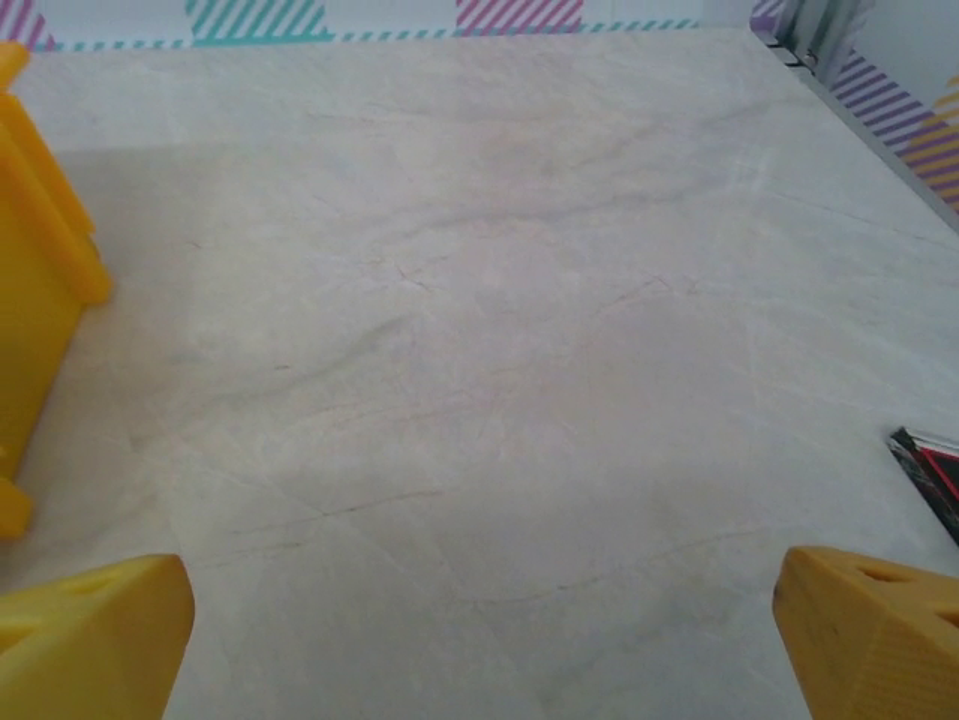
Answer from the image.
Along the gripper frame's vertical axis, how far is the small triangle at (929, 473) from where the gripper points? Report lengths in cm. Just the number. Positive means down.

3.4

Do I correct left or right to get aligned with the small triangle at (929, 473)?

right

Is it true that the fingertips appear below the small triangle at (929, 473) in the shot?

yes

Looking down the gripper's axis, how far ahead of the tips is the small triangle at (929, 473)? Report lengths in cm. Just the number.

7.4

